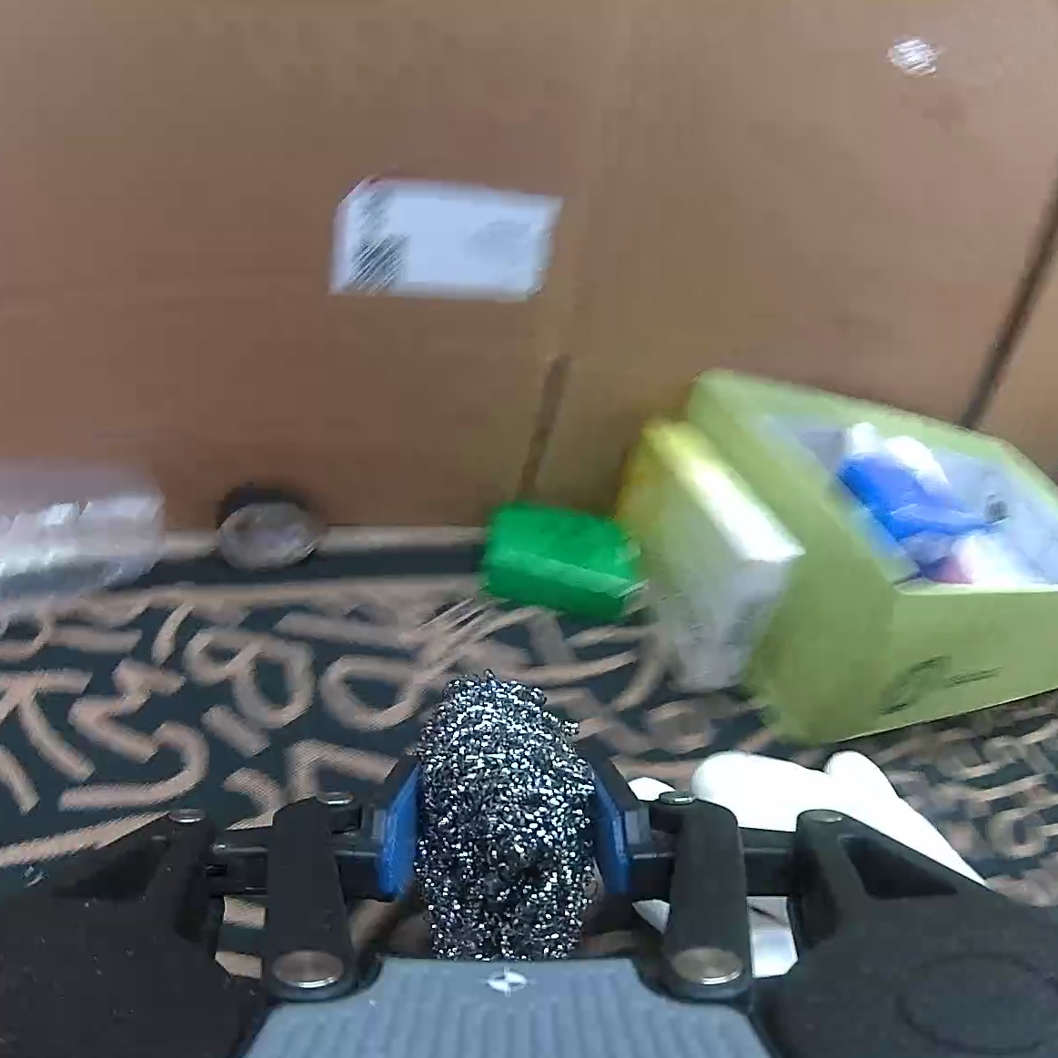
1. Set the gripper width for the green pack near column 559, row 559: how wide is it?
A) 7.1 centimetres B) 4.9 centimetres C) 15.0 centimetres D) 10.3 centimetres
A
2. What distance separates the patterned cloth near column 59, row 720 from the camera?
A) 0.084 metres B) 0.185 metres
B
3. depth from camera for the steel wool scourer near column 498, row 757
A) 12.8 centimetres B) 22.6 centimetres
A
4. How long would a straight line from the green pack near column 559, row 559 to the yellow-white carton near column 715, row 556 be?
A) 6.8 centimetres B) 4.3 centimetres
A
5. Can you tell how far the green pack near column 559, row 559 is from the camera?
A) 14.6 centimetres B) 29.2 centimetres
B
